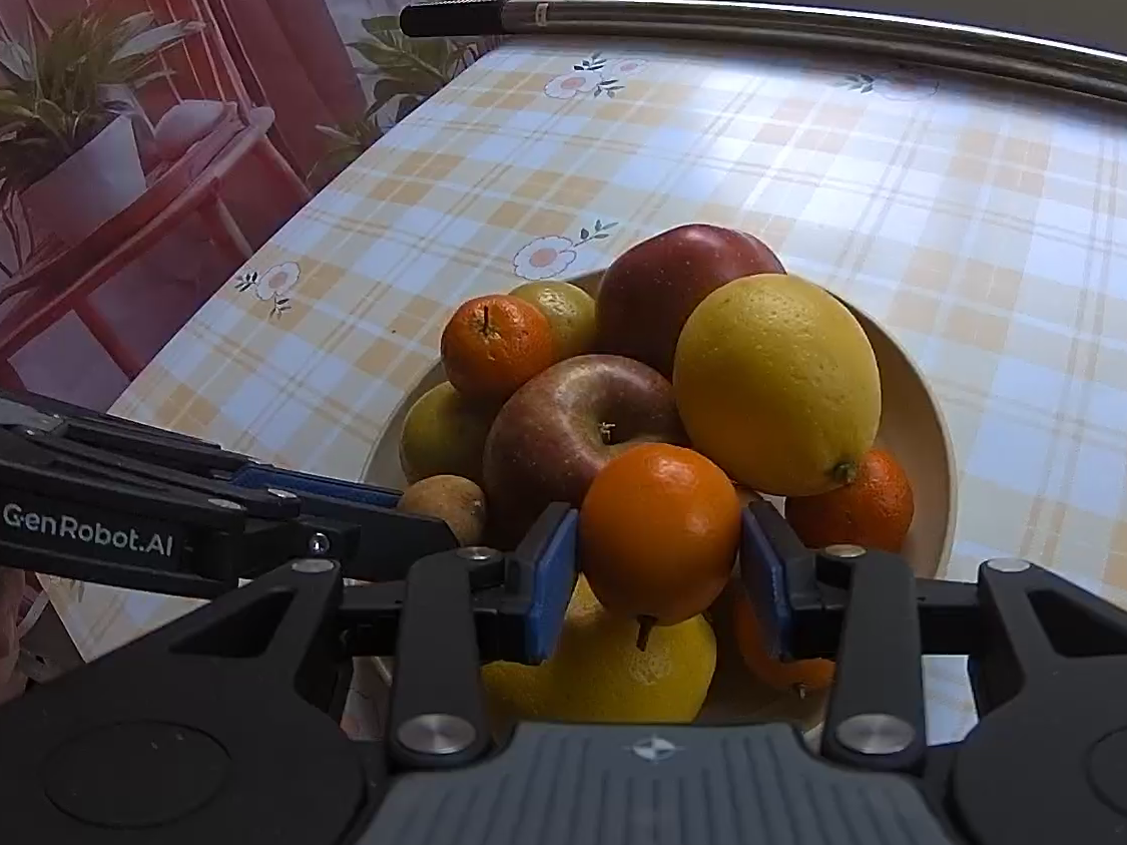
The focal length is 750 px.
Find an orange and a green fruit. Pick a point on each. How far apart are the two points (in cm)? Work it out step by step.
Orange: pixel (661, 516), depth ≈ 12.7 cm
Green fruit: pixel (445, 431), depth ≈ 23.3 cm
Offset across the image ≈ 6.8 cm
Depth offset = 23.3 - 12.7 = 10.6 cm
Straight-line distance = √(offset across the image² + depth offset²) = √(6.8² + 10.6²) = 12.6 cm
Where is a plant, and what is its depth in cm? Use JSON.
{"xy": [71, 77], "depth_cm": 53.0}
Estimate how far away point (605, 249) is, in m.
0.352
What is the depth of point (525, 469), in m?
0.196
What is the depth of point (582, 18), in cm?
52.3
